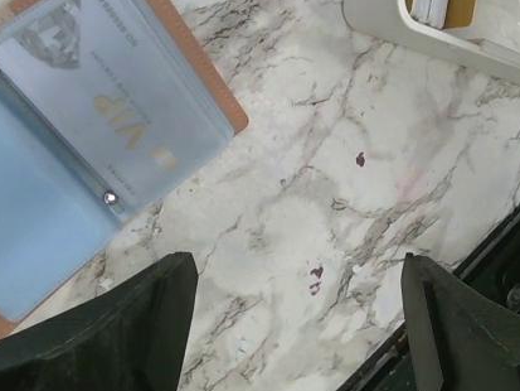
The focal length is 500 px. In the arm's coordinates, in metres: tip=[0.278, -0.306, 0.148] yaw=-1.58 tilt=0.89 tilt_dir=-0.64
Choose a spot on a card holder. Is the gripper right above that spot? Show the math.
Card holder: at (77, 104)
Going straight down, the gripper lands at: (156, 201)
Offset right in the image ≈ -0.036 m
Offset up in the image ≈ 0.049 m
Image right, in the arm's axes = (cos(yaw), sin(yaw)) = (cos(-1.58), sin(-1.58)) = (-0.009, -1.000)
Image up, in the arm's axes = (-sin(yaw), cos(yaw)) = (1.000, -0.009)
Move = offset right × image right + offset up × image up = -0.036 × (-0.009, -1.000) + 0.049 × (1.000, -0.009) = (0.049, 0.036) m
Goal = tip + move = (0.278, -0.306) + (0.049, 0.036) = (0.327, -0.270) m
Distance to move = √(0.049² + 0.036²) = 0.061 m
Lined up (within 0.02 m)? 0.061 ≥ 0.02, so no
